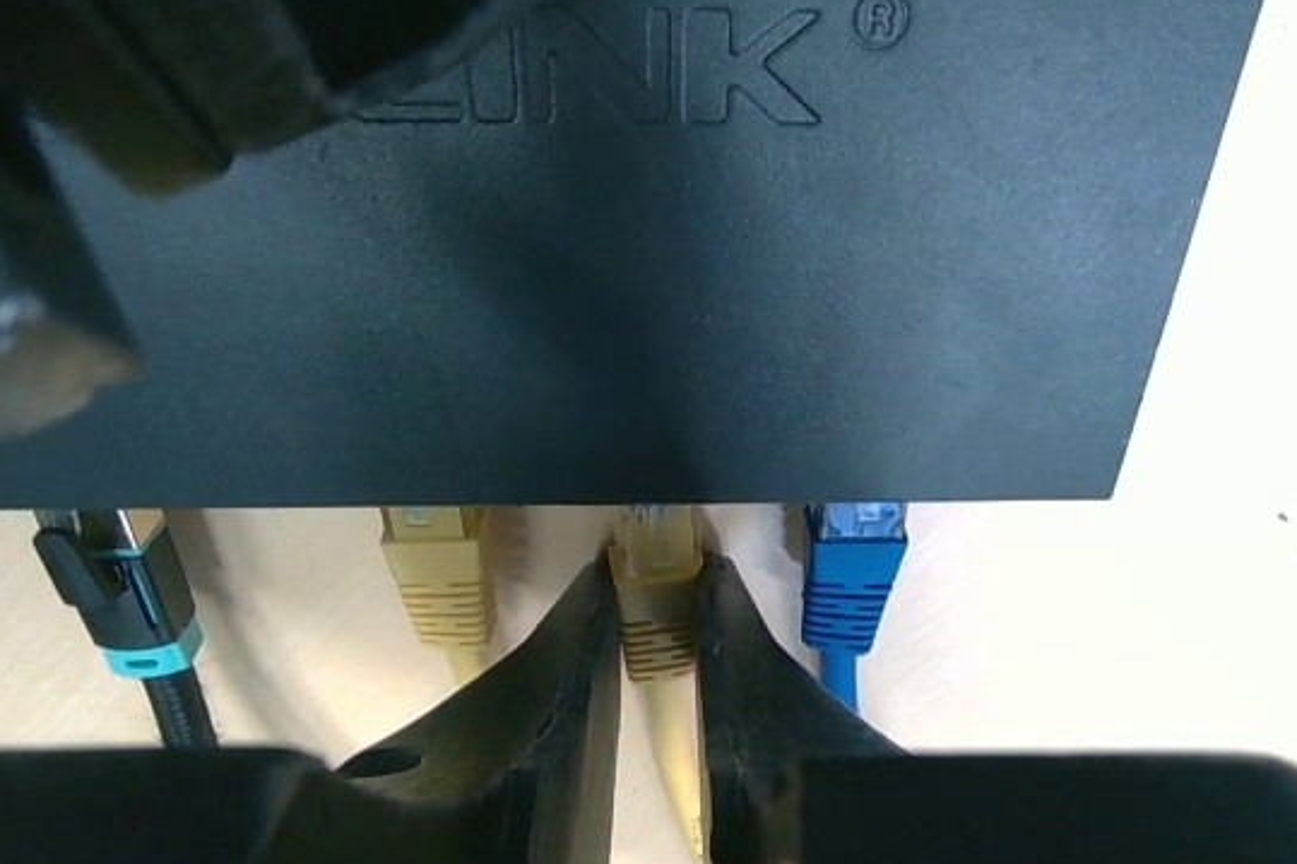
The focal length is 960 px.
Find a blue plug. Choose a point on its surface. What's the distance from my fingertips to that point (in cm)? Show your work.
Where the fingertips would meet: at (662, 580), depth ≈ 14.9 cm
Blue plug: at (853, 571), depth ≈ 13.7 cm
Forward = object depth - fingertip depth = 13.7 - 14.9 = -1.2 cm
Right of the fingertips ≈ 2.8 cm
Down from the fingertips ≈ -0.3 cm
Straight-line distance = √(forward² + right² + down²) = √((-1.2)² + 2.8² + (-0.3)²) = 3.1 cm
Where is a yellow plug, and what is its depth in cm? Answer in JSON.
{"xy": [658, 576], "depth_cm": 13.9}
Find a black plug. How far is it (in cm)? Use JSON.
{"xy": [126, 598], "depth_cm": 13.3}
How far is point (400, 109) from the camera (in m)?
0.084
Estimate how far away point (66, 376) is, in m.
0.037
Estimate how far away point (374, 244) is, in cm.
9.1
